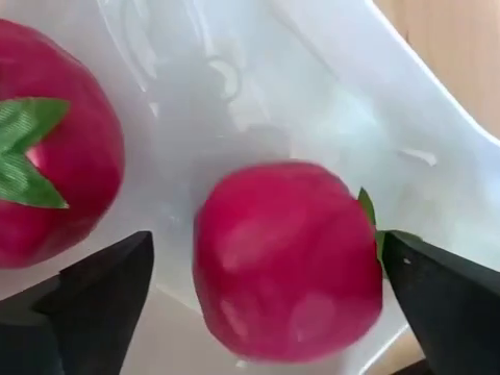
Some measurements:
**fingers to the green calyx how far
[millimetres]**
79

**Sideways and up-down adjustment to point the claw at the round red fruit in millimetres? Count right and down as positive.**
[4, 0]

